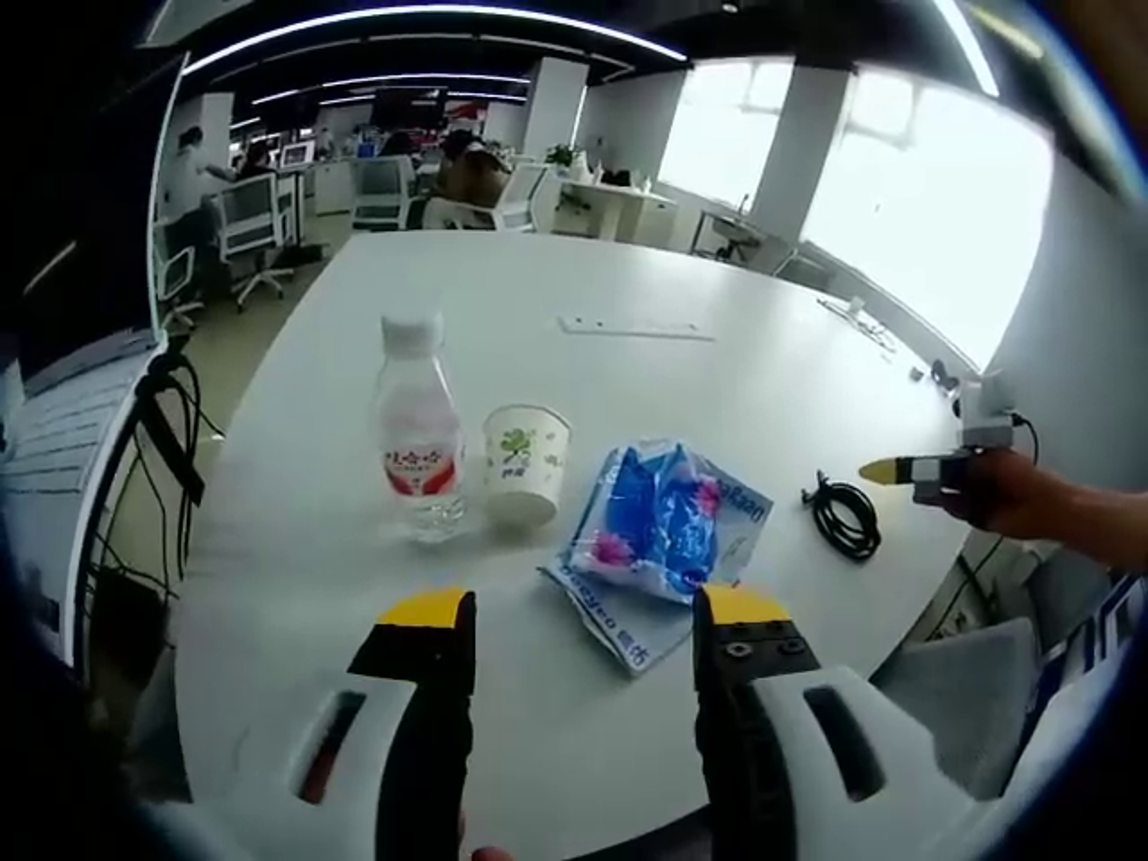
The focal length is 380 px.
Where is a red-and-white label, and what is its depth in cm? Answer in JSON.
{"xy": [420, 470], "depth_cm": 19.9}
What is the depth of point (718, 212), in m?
3.151
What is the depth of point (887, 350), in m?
1.106
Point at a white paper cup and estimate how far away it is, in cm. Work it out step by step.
Location: (528, 438)
Endpoints: (527, 406), (527, 526)
Size in the image = 526 - 406 = 120 px
True size ≈ 9.3 cm
Depth = focal length * true size / size in the image = 380 * 9.3 / 120 = 29.5 cm
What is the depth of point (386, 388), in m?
0.172
